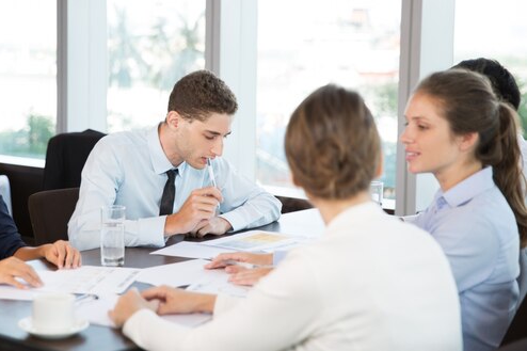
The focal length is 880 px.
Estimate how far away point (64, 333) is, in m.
1.77
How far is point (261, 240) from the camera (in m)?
2.74
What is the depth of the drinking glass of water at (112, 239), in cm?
239.5
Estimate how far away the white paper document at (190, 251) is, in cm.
257.6
